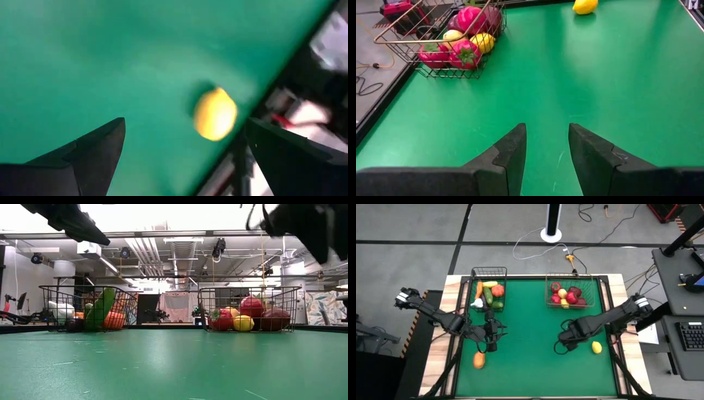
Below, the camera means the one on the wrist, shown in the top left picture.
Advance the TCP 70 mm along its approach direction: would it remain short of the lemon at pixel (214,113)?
yes
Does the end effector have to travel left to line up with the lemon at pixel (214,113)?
no
